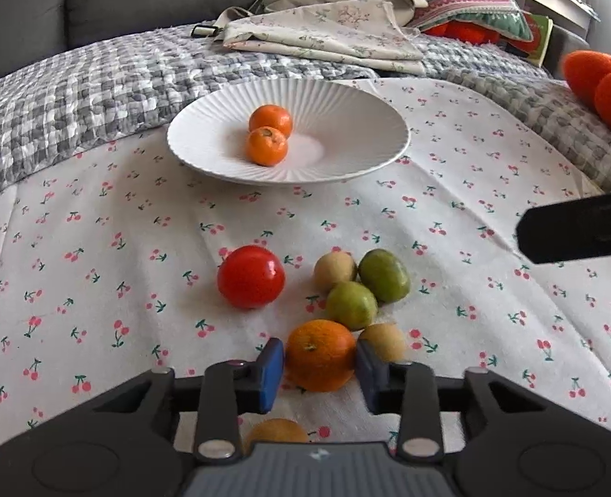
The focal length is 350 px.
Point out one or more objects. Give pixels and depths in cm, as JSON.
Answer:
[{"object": "cloth", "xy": [463, 325], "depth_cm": 19.7}, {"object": "red tomato", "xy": [251, 276], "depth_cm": 19.3}, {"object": "orange", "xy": [320, 355], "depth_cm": 14.0}, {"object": "grey checked blanket", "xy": [66, 101], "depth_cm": 31.9}, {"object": "white ribbed plate", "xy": [359, 139], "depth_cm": 31.5}]

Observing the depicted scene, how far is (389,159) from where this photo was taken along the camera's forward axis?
249mm

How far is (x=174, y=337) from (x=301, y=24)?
57.8 centimetres

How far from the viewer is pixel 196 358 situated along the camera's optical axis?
0.178m

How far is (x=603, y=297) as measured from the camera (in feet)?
0.687

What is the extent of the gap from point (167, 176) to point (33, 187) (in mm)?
173

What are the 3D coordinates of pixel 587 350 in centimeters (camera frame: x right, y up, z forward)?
(20.0, -7.0, 17.9)

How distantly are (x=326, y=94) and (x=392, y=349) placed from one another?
0.298 metres

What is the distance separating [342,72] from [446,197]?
0.251 meters

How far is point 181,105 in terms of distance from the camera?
360 millimetres

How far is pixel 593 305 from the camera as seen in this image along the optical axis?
0.205 m

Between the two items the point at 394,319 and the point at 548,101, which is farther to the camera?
the point at 548,101

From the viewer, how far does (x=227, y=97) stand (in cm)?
34.8

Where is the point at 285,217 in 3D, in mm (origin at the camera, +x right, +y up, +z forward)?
(-15, 24, 263)

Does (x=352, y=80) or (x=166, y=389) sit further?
(x=352, y=80)

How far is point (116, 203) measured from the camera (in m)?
0.273

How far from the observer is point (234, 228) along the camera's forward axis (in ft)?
0.832

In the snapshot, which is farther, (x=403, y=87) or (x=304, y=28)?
(x=304, y=28)
